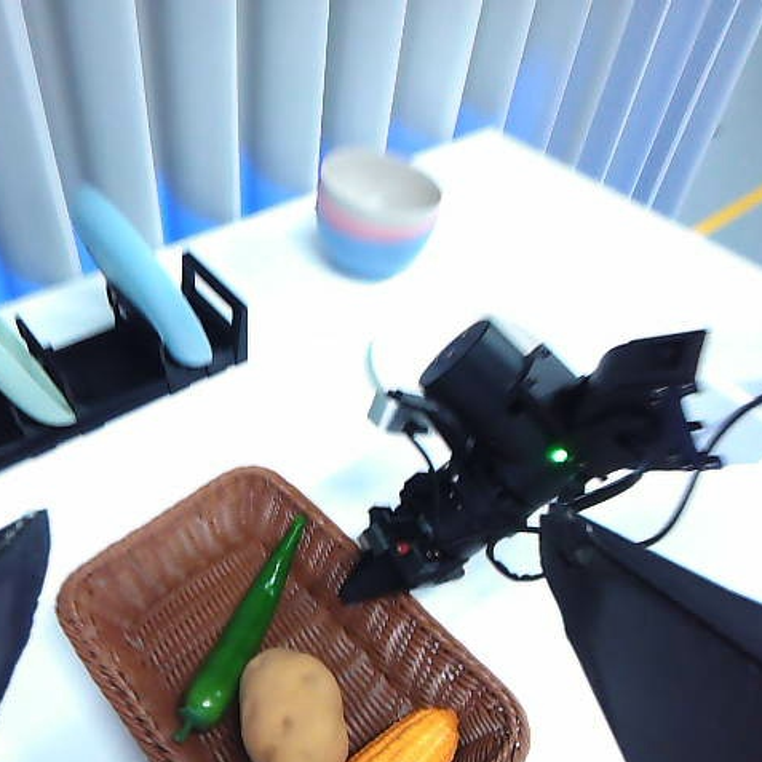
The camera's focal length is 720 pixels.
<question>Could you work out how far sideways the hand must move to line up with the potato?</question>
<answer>0.004 m left.</answer>
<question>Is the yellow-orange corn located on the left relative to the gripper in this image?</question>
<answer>No.</answer>
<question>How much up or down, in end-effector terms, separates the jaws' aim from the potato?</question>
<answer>0.273 m down.</answer>
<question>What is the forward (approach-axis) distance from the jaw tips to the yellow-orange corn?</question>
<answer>0.248 m.</answer>
